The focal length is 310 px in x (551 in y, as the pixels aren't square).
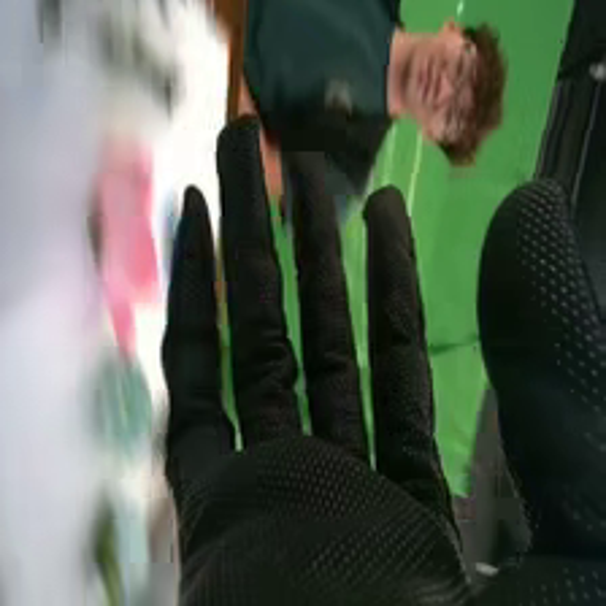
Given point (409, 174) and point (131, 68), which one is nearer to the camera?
point (131, 68)

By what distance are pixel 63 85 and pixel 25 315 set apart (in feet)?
0.233

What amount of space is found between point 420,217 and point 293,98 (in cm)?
79.4

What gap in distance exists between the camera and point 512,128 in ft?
4.254

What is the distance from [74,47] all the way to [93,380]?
0.402 feet

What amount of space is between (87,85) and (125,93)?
0.033 meters

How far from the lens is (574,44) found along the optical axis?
2.247 meters

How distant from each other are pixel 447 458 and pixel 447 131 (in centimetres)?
102.5

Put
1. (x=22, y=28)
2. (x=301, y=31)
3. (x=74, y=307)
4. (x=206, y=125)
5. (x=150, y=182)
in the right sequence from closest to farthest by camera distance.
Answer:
(x=22, y=28)
(x=74, y=307)
(x=150, y=182)
(x=206, y=125)
(x=301, y=31)

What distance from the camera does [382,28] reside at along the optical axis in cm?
75.7

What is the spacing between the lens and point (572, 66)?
2.282m

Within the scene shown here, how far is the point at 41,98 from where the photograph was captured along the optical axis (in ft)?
0.496

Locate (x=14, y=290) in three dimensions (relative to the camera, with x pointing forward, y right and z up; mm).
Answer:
(151, -145, 3)

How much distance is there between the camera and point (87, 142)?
0.183 metres

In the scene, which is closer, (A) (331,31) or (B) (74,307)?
(B) (74,307)

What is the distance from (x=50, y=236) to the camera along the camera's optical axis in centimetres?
16.6

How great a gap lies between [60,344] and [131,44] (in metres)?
0.119

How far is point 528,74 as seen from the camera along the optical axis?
4.166 feet

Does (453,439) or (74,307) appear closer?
(74,307)

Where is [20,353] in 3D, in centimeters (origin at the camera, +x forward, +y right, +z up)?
(15.8, -14.9, -1.5)

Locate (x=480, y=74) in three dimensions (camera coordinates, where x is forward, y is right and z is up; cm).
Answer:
(67.4, 38.7, 28.4)

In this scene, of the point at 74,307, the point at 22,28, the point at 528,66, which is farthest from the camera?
the point at 528,66

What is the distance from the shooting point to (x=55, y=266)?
17.2cm
